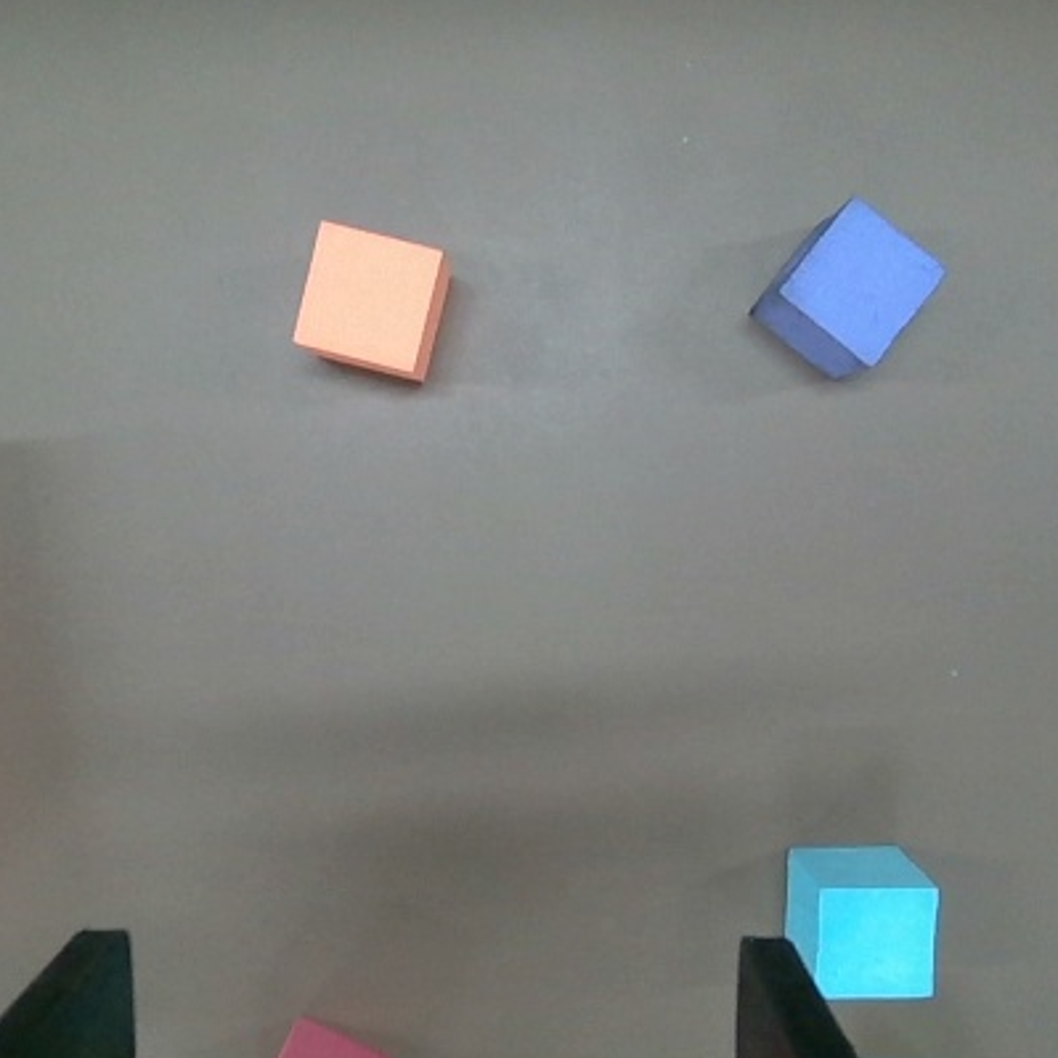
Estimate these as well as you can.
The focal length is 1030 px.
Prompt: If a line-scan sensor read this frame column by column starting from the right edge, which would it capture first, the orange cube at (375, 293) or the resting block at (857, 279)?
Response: the resting block

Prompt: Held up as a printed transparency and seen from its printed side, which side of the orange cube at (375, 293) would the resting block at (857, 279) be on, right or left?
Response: right

